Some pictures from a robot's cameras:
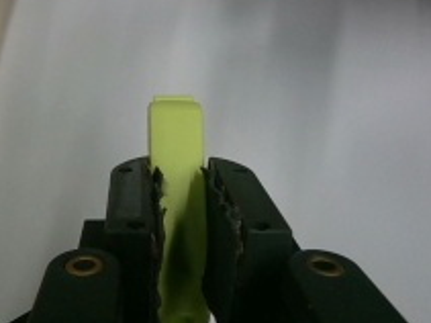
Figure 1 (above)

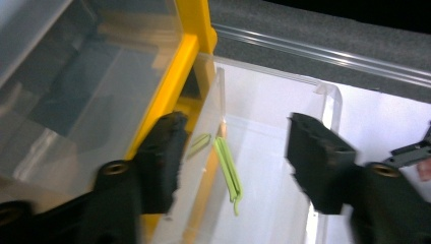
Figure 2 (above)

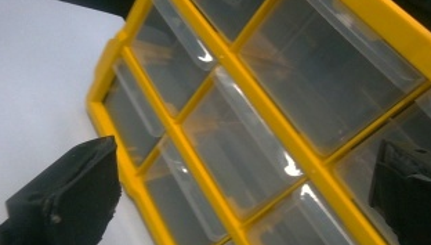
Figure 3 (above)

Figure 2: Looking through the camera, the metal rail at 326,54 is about 107.2 centimetres away.
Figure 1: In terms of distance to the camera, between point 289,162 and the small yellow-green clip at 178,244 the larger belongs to point 289,162.
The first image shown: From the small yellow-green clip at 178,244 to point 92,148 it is 17.9 centimetres.
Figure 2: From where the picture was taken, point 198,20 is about 12.5 centimetres away.
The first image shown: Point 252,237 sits 7.3 centimetres from the camera.
